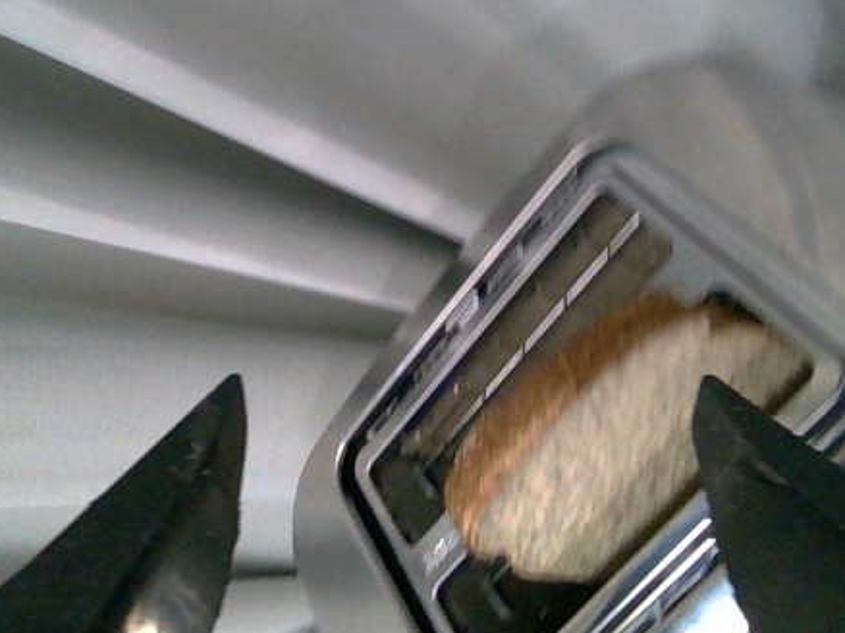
I need to move sideways to line up with the toaster, and the move is eighty-seven millimetres to the right.
For the fingertips to be even with the toaster, the arm must advance one hundred thirty millimetres.
